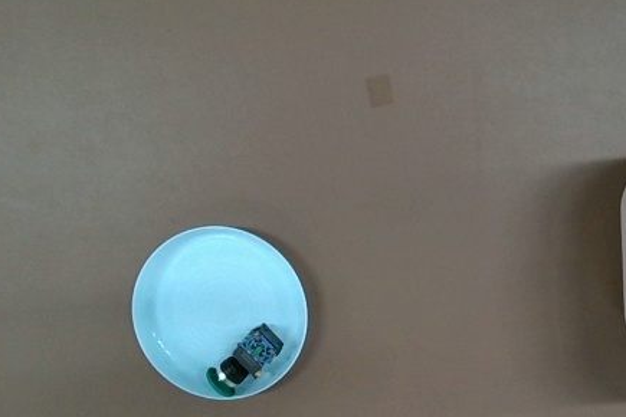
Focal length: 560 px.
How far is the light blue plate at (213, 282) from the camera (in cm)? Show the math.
Actual span ≈ 18.6 cm
Edge pixels: (133, 313), (307, 313)
Span in the image = 307 - 133 = 174 px
Depth = focal length * actual span / span in the image = 560 * 18.6 / 174 = 59.9 cm
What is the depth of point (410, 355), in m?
0.595
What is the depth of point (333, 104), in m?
0.561
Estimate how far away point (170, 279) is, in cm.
59.1
